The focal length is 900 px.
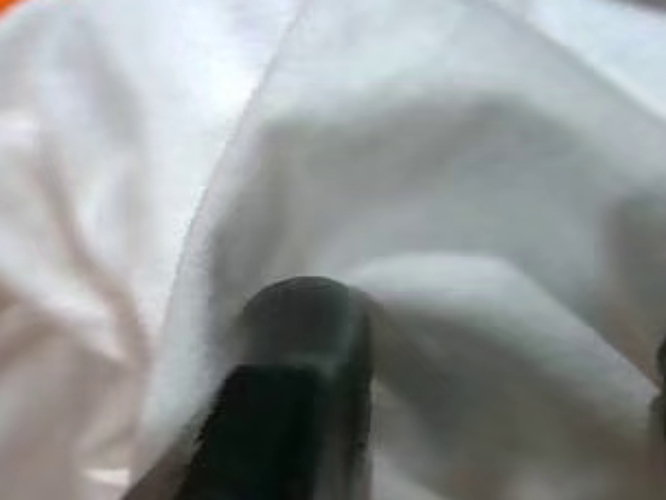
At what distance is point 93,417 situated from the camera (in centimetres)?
13.8

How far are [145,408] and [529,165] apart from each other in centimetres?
5.3

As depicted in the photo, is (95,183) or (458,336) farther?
(95,183)

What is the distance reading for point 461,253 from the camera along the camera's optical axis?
0.104 meters

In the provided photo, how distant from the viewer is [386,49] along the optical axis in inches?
4.39

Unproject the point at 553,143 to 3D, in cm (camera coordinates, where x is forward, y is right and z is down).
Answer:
(10.5, 2.7, -1.3)

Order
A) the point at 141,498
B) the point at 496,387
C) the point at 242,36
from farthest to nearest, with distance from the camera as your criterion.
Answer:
the point at 242,36, the point at 496,387, the point at 141,498

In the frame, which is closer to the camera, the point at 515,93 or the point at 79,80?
the point at 515,93

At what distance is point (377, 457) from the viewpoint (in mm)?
107

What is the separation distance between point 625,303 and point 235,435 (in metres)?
0.054

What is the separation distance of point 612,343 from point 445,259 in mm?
22

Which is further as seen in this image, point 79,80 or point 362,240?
point 79,80

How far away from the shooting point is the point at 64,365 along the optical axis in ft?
0.462

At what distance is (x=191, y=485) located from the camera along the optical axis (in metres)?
0.065

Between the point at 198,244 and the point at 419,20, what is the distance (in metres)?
0.040

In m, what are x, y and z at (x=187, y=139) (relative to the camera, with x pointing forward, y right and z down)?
(0.123, -0.019, -0.015)

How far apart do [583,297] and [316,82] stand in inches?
1.67

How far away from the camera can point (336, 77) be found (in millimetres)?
111

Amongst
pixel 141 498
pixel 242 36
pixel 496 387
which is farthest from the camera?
pixel 242 36

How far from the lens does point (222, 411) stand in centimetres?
7.2

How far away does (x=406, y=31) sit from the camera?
11.3cm

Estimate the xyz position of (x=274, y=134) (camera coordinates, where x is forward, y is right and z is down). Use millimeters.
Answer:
(111, -7, -14)
